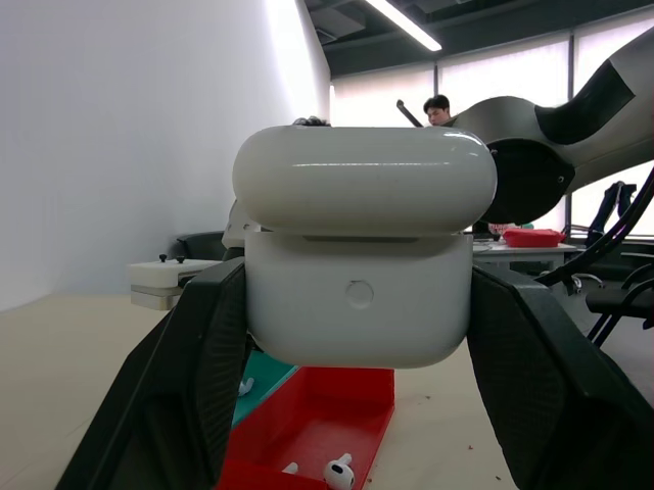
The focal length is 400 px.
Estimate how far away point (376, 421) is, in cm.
32.3
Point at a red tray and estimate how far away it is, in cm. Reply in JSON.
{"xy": [325, 413], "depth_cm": 33.2}
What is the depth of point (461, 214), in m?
0.077
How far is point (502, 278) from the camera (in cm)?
8.1
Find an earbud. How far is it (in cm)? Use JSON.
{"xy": [339, 475], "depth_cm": 23.5}
